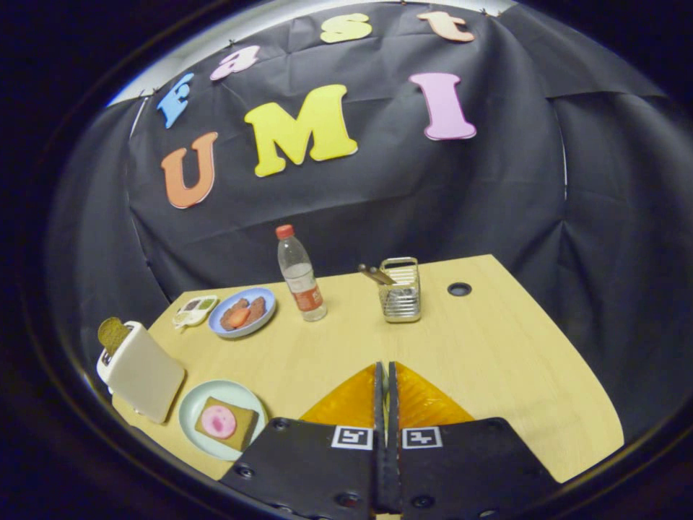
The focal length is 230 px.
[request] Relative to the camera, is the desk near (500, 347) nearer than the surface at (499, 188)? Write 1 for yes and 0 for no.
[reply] 1
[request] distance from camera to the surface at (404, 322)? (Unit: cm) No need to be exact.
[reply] Roughly 43 cm from the viewpoint.
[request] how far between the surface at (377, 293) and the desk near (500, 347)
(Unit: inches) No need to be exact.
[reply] My estimate is 13 in.
